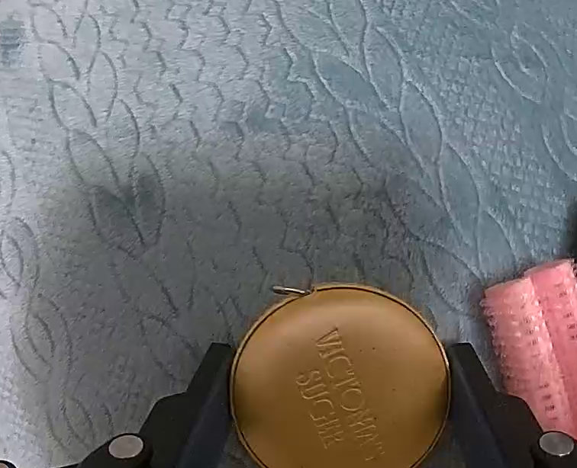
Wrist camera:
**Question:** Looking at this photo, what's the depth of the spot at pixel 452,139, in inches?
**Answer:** 4.8 inches.

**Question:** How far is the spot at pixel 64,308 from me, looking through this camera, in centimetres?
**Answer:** 13.0 centimetres.

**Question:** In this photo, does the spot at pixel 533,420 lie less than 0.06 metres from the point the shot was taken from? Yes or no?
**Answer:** No.

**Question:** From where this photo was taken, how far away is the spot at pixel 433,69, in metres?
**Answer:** 0.126 metres.

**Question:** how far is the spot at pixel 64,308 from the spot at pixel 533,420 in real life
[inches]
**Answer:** 5.0 inches.

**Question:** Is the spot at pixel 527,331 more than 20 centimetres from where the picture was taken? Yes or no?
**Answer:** No.

